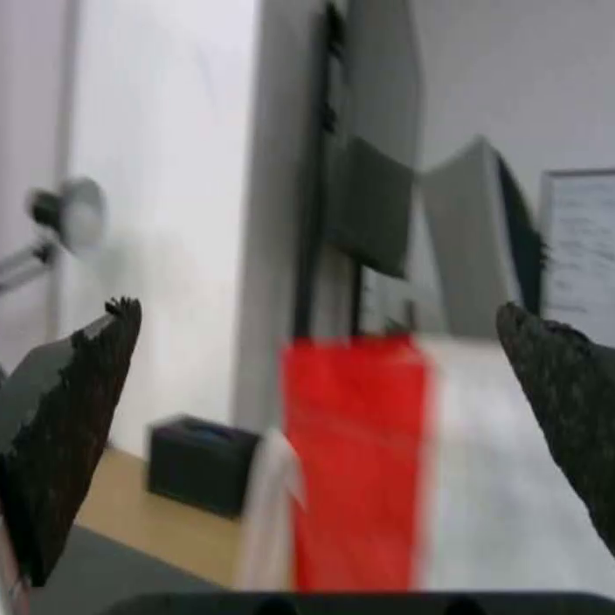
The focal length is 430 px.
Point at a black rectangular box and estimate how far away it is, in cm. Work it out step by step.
Location: (201, 459)
Endpoints: (150, 451), (247, 476)
Apparent span = √((247 - 150)² + (476 - 451)²) = 100 px
Real span ≈ 19.3 cm
Depth = focal length × real span / apparent span = 430 × 19.3 / 100 = 83.0 cm
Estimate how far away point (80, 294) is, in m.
1.070
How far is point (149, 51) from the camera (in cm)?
99.6
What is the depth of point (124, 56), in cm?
103.1
